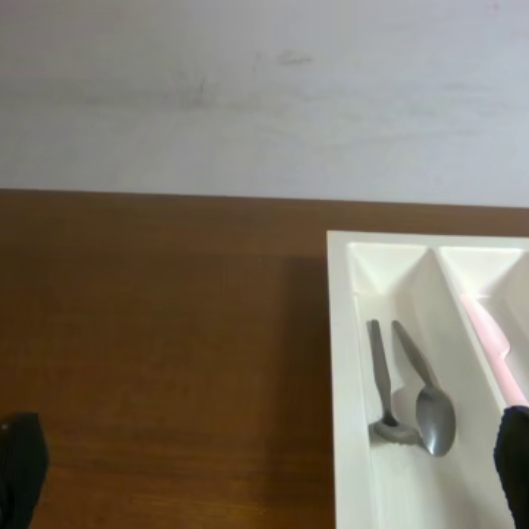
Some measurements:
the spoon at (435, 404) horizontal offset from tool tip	0.103 meters right
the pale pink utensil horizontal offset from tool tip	0.175 meters right
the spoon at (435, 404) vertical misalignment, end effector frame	0.142 meters down
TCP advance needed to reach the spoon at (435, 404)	0.164 meters
